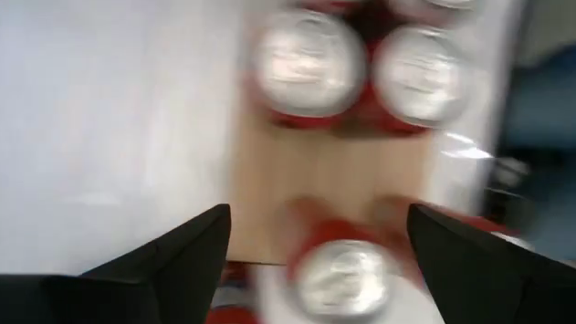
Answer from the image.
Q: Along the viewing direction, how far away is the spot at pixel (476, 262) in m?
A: About 0.071 m.
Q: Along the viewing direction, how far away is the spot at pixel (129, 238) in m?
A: About 0.302 m.
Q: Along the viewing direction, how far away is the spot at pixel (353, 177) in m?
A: About 0.285 m.
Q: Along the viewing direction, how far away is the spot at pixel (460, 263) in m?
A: About 0.077 m.
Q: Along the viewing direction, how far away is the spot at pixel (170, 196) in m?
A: About 0.306 m.
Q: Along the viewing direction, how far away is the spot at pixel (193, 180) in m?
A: About 0.309 m.
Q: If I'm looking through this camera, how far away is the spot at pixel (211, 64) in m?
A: About 0.305 m.
